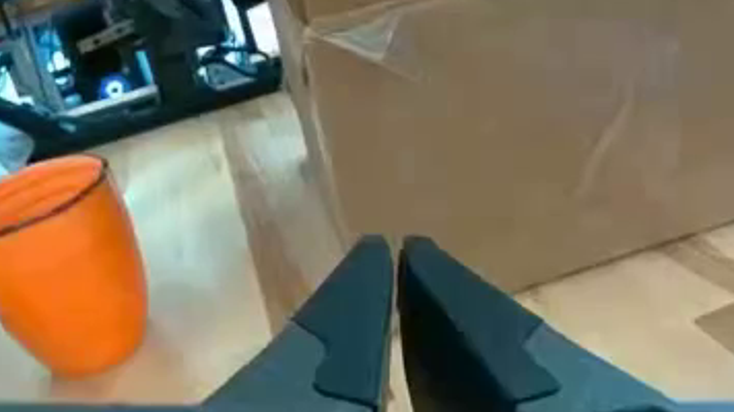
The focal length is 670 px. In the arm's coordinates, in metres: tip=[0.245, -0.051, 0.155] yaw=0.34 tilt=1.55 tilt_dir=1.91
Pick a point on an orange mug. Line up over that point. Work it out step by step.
Orange mug: pixel (40, 231)
Where the gripper would land: below the image
Offset right in the image ≈ -0.176 m
Offset up in the image ≈ 0.192 m
Image right, in the arm's axes = (cos(yaw), sin(yaw)) = (cos(0.34), sin(0.34)) = (0.943, 0.333)
Image up, in the arm's axes = (-sin(yaw), cos(yaw)) = (-0.333, 0.943)
Move = offset right × image right + offset up × image up = -0.176 × (0.943, 0.333) + 0.192 × (-0.333, 0.943) = (-0.230, 0.122) m
Target = tip + move = (0.245, -0.051) + (-0.230, 0.122) = (0.015, 0.071) m
Length of the move = √((-0.230)² + 0.122²) = 0.260 m
Lined up before moving (within 0.02 m)? 0.260 ≥ 0.02, so no
